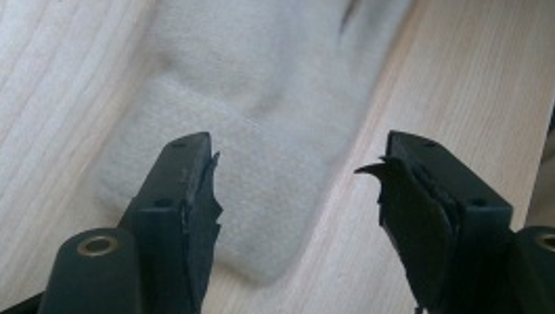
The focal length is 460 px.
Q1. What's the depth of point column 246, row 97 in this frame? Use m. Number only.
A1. 0.180

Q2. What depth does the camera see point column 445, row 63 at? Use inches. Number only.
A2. 8.8

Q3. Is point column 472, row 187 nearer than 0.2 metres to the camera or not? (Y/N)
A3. Y

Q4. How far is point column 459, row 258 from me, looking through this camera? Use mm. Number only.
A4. 79

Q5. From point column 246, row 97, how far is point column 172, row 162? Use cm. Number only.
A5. 8.9

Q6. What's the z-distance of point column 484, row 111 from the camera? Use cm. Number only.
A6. 22.4

